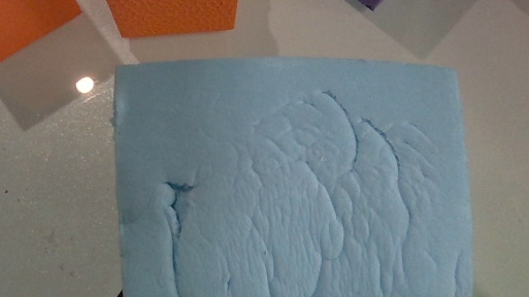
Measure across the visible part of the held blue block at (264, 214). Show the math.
Actual size ~ 5.5 cm
Edge pixels: (119, 214), (470, 214)
Size in pixels = 470 - 119 = 351 px
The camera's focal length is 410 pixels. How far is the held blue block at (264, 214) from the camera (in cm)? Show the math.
Distance from the camera = focal length * actual size / size in pixels = 410 * 5.5 / 351 = 6.4 cm
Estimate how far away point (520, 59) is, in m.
0.220
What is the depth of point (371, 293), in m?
0.062
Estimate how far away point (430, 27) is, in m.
0.223
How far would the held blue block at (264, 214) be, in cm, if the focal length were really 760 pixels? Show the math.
Distance from the camera = focal length * actual size / size in pixels = 760 * 5.5 / 351 = 11.9 cm
